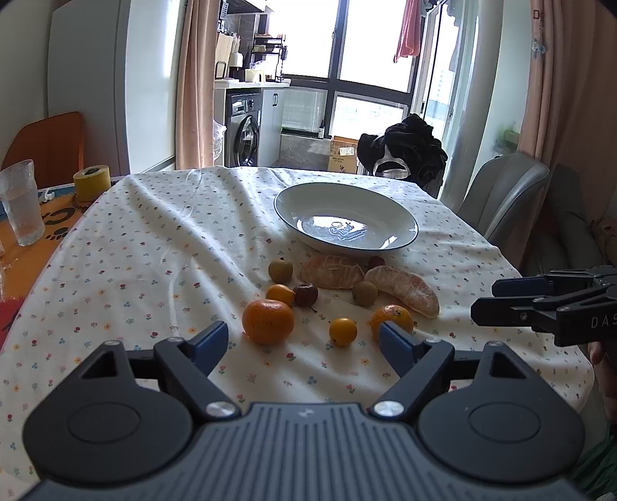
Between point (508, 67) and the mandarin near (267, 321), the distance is 159 cm.
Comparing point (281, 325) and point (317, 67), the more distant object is point (317, 67).
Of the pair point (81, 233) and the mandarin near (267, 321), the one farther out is point (81, 233).
